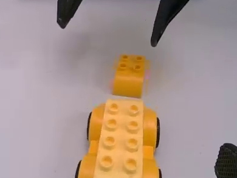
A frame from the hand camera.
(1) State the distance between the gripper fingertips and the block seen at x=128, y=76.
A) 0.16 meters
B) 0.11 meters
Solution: A
